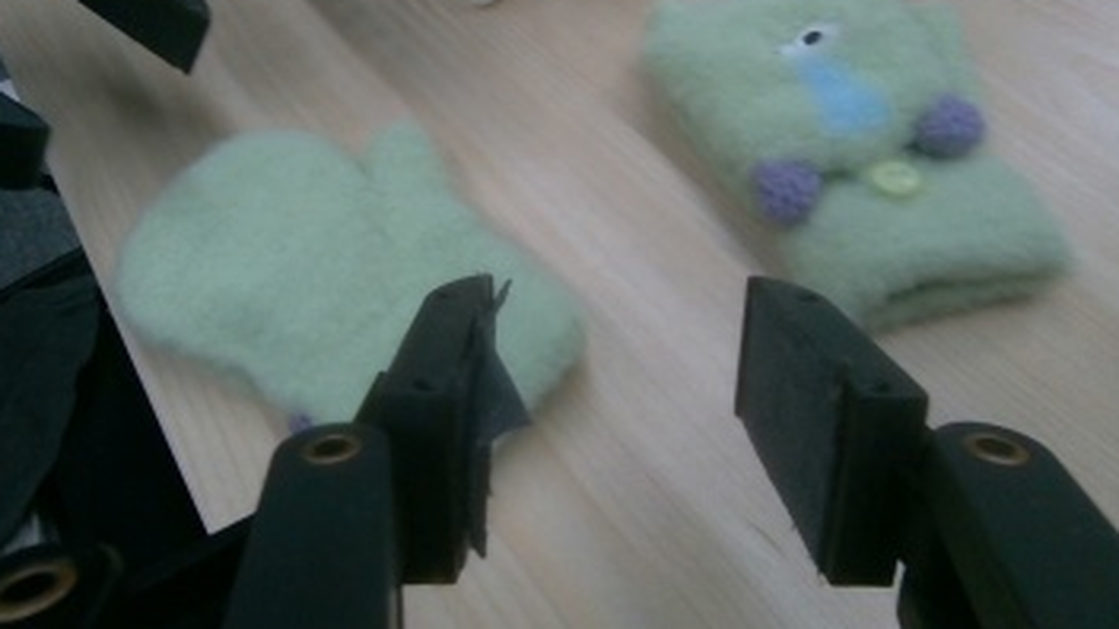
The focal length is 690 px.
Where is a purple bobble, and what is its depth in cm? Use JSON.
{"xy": [952, 128], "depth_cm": 16.1}
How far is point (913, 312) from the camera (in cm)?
15.5
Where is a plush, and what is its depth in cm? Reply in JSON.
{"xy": [812, 71], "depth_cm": 17.2}
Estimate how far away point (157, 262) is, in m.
0.17
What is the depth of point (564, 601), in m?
0.14
